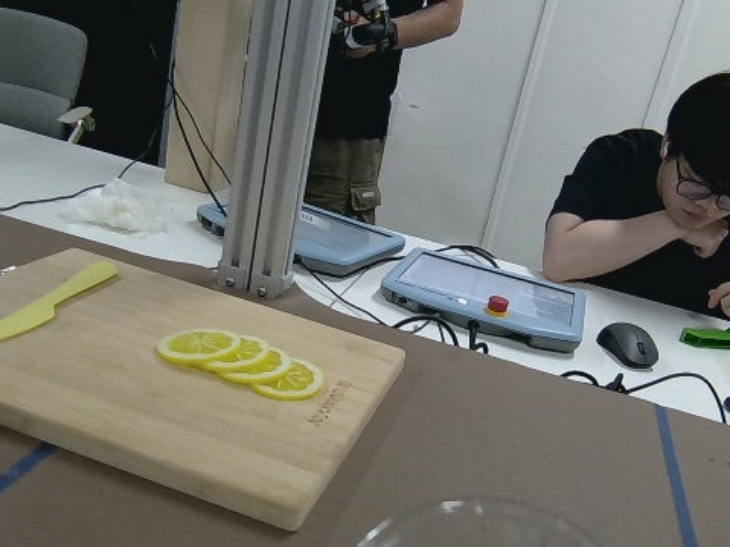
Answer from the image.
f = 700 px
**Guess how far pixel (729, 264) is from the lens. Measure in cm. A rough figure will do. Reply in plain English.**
In this image, the depth of pixel (729, 264) is roughly 123cm.

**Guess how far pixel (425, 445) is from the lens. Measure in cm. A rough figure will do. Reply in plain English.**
In this image, the depth of pixel (425, 445) is roughly 50cm.

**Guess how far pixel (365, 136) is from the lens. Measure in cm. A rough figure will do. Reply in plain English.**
In this image, the depth of pixel (365, 136) is roughly 169cm.

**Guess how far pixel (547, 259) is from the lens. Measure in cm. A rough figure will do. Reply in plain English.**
In this image, the depth of pixel (547, 259) is roughly 128cm.

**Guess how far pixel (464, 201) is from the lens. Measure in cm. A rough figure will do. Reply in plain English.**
In this image, the depth of pixel (464, 201) is roughly 257cm.

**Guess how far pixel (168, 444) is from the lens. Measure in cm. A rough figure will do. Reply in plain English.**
In this image, the depth of pixel (168, 444) is roughly 42cm.

